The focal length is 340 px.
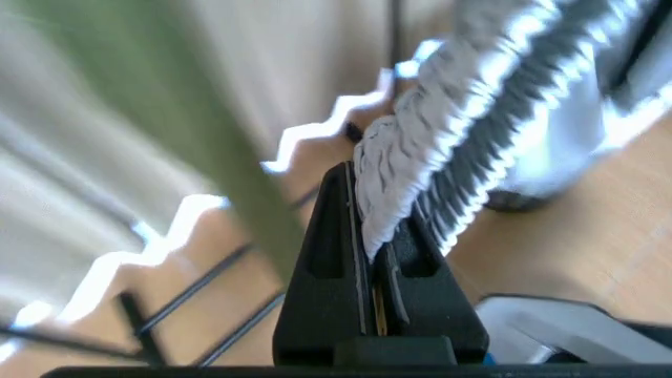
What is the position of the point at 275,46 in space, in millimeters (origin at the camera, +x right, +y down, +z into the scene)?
(-117, -292, 694)

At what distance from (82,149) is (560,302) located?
2.663 ft

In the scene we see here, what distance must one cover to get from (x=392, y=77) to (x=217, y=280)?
732 mm

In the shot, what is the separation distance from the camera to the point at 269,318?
0.777 metres

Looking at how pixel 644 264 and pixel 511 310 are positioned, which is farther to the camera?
pixel 644 264

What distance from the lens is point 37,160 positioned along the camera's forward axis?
1.827ft

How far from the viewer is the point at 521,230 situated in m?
0.803

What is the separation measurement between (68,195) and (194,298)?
1.151 feet

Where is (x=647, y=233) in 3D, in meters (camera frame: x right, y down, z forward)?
(0.702, 0.098, 0.756)

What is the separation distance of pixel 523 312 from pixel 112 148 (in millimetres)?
738

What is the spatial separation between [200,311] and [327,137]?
565 millimetres

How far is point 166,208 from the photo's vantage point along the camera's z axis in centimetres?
81.2

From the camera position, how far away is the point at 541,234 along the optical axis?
792mm

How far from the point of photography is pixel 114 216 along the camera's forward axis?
0.727 meters

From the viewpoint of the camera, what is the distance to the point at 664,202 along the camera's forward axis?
0.789 m

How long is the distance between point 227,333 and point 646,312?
0.878 metres

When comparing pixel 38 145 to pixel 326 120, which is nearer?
pixel 38 145

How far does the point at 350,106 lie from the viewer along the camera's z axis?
0.966 metres

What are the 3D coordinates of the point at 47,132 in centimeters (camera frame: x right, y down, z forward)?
(-45.8, -9.2, 54.3)

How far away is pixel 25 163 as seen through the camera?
549 mm

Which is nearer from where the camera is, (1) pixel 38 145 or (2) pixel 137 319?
(1) pixel 38 145
